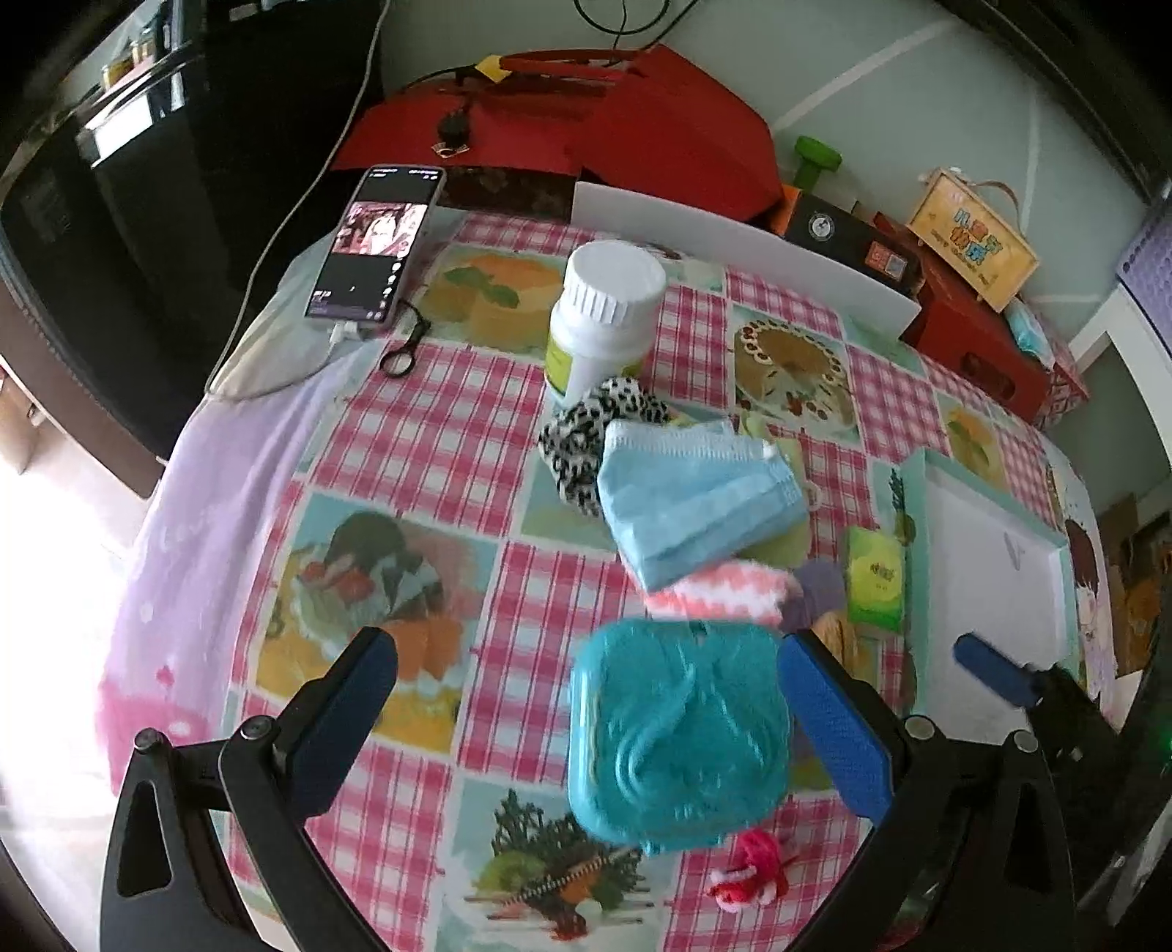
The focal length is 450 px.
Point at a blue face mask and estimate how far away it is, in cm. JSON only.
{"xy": [689, 497], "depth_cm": 19.1}
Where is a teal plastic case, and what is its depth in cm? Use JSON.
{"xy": [677, 709], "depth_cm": 13.2}
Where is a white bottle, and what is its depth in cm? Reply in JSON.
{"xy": [604, 318], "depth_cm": 20.4}
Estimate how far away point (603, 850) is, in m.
0.18
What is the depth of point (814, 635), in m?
0.10
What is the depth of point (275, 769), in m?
0.05
